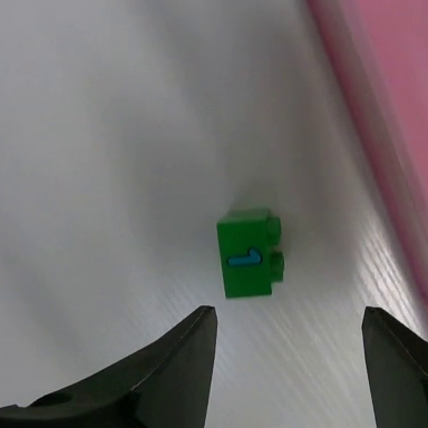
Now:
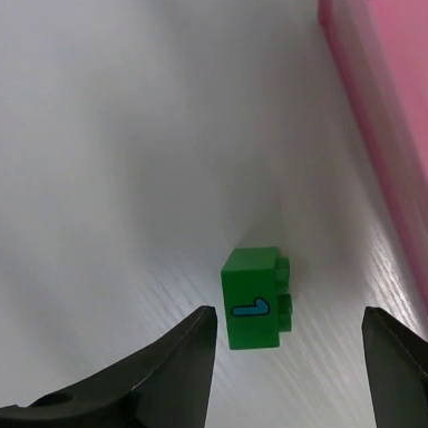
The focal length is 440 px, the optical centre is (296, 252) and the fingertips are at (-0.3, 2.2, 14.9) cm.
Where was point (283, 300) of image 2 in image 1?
[275, 255]
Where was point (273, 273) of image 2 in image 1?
[265, 225]
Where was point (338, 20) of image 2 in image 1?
out of view
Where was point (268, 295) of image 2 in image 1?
[261, 245]
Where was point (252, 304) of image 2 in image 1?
[246, 254]
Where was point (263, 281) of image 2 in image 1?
[256, 233]
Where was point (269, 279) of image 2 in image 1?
[261, 230]
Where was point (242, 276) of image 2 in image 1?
[236, 228]
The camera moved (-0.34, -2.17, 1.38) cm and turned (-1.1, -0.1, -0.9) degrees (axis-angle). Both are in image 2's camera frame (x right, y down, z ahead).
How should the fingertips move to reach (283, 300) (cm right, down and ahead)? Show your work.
Match in image 1: (275, 255)
Lens distortion: small
With the camera's turn undone = (275, 255) rotated by (1.1, 0.1, 0.9) degrees = (276, 246)
Disparity in y = 246 - 300 = -54 px
Pixels from centre = 246 - 252 = -6 px
Depth = (focal length · move down - pixels from centre · move ahead) / disparity = (440 · (-2.17) - (-6) · 1.38) / (-54) = (-954.8 - (-8.28)) / (-54) = -946.52 / (-54) = 17.5 cm
Right of the camera = (x - centre x) · depth / focal length = (283 - 296) · 17.5 / 440 = -0.5 cm
Down from the camera = (y - centre y) · depth / focal length = (300 - 252) · 17.5 / 440 = 1.9 cm
From the fingertips = (right, down, depth) - fingertips = (-0.5, 1.9, 17.5) - (-0.3, 2.2, 14.9) = (-0.2, -0.3, 2.6) cm
Between the fingers? no
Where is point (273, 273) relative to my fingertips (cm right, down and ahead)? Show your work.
Match in image 1: (265, 225)
Lens distortion: small
With the camera's turn undone = (265, 225) rotated by (1.1, 0.1, 0.9) degrees = (266, 216)
Disparity in y = 216 - 273 = -57 px
Pixels from centre = 216 - 252 = -36 px
Depth = (focal length · move down - pixels from centre · move ahead) / disparity = (440 · (-2.17) - (-36) · 1.38) / (-57) = (-954.8 - (-49.68)) / (-57) = -905.12 / (-57) = 15.9 cm
Right of the camera = (x - centre x) · depth / focal length = (273 - 296) · 15.9 / 440 = -0.8 cm
Down from the camera = (y - centre y) · depth / focal length = (273 - 252) · 15.9 / 440 = 0.8 cm
From the fingertips = (right, down, depth) - fingertips = (-0.8, 0.8, 15.9) - (-0.3, 2.2, 14.9) = (-0.5, -1.4, 1.0) cm
Between the fingers? no
